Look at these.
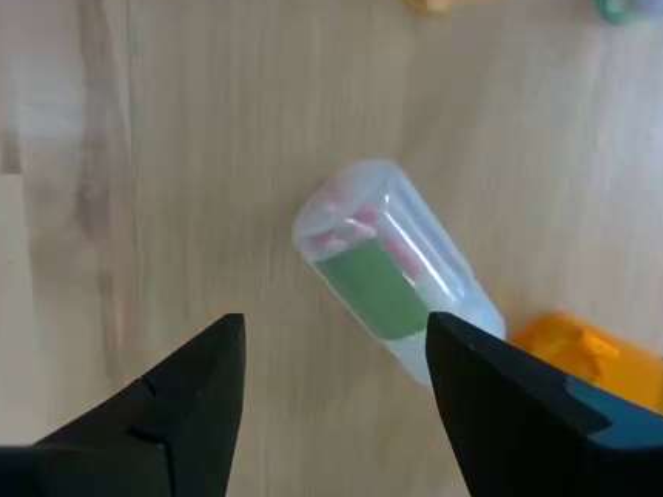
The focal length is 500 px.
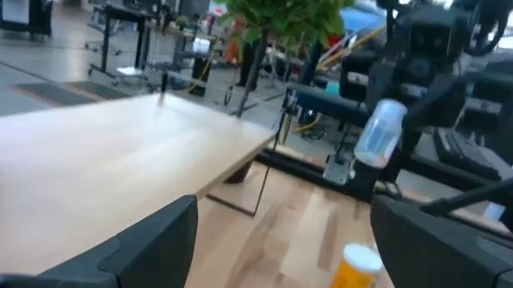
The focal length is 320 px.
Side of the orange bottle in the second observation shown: right.
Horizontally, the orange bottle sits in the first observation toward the right.
